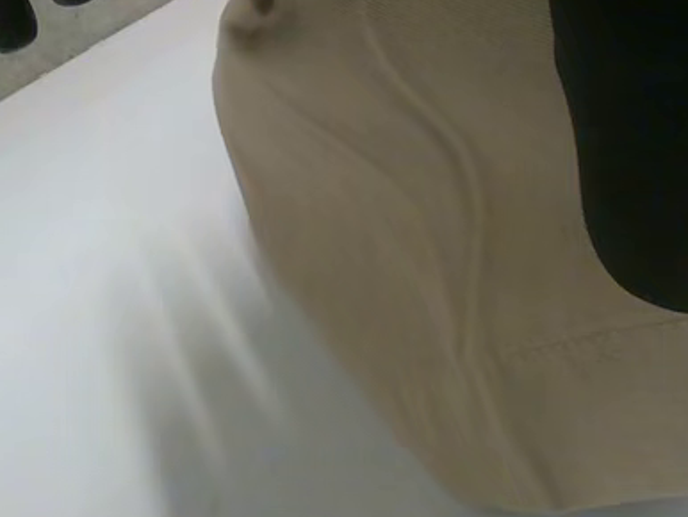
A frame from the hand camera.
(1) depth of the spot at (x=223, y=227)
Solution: 13.0 inches
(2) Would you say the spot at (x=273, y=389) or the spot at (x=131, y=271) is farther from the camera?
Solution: the spot at (x=131, y=271)
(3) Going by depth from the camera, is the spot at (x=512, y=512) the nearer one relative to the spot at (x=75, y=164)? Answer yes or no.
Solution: yes
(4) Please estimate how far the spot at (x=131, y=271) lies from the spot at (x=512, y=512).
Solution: 8.3 inches
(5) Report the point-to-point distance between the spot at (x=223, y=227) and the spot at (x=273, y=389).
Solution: 4.3 inches
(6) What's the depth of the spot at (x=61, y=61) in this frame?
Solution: 26.0 inches
